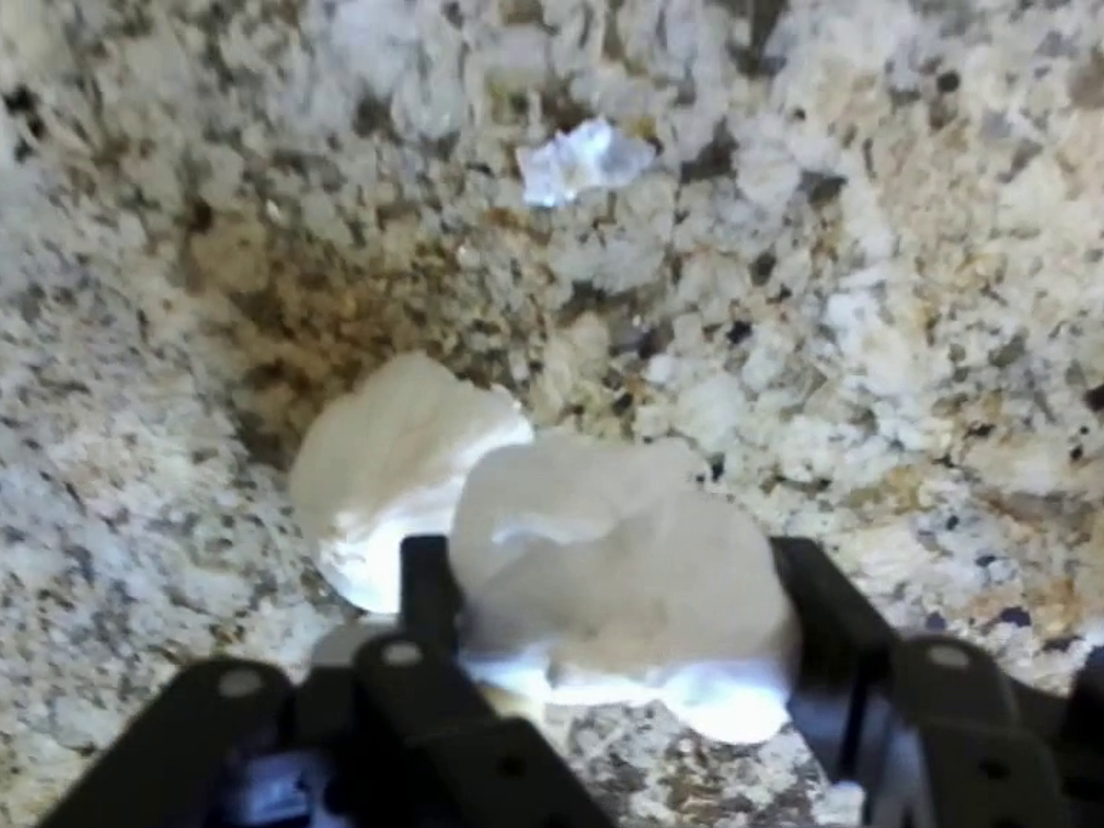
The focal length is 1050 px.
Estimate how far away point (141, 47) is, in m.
0.235
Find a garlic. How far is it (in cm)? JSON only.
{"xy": [398, 439], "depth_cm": 22.9}
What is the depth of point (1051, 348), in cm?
24.3
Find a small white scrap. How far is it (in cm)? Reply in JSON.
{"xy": [590, 159], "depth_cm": 23.4}
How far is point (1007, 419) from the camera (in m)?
0.250
